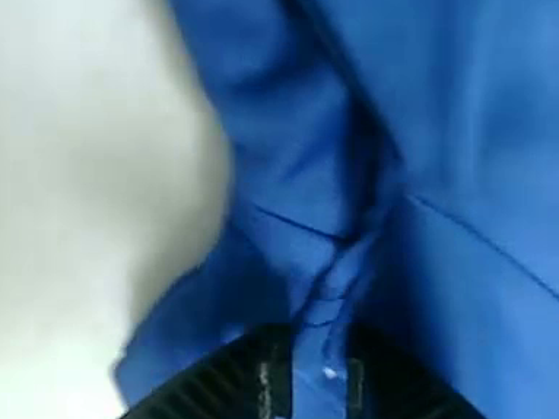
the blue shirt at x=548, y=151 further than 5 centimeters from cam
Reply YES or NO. YES
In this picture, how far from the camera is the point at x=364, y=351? 11.6 centimeters
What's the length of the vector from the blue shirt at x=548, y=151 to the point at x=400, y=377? 4.8 centimeters
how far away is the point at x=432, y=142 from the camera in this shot 11.3 centimeters
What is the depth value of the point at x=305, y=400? 12.6 centimeters
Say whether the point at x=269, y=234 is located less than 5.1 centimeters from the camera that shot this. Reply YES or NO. NO
